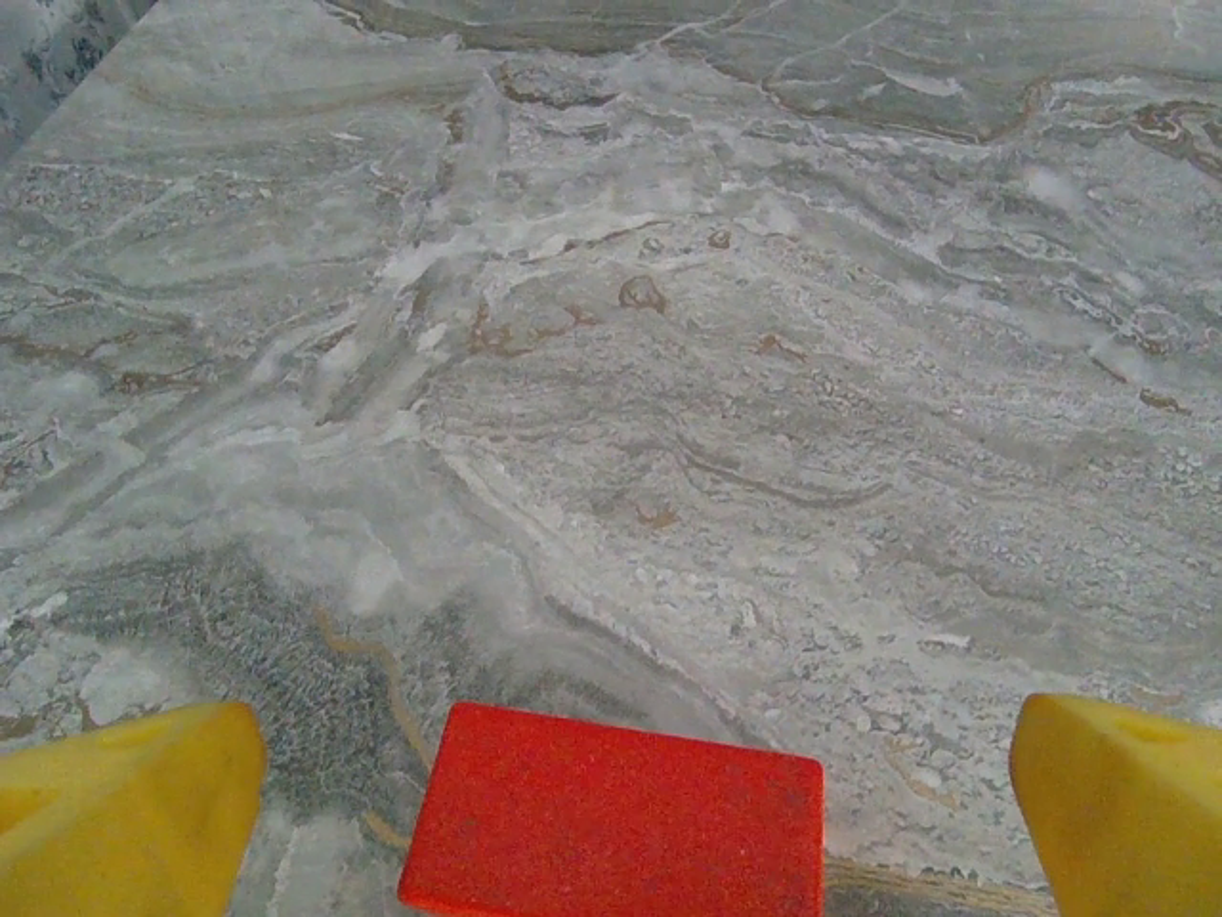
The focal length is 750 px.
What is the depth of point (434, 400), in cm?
19.9
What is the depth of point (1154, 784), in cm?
6.9
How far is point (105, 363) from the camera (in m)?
0.211
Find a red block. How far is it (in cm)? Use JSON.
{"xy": [554, 816], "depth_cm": 11.1}
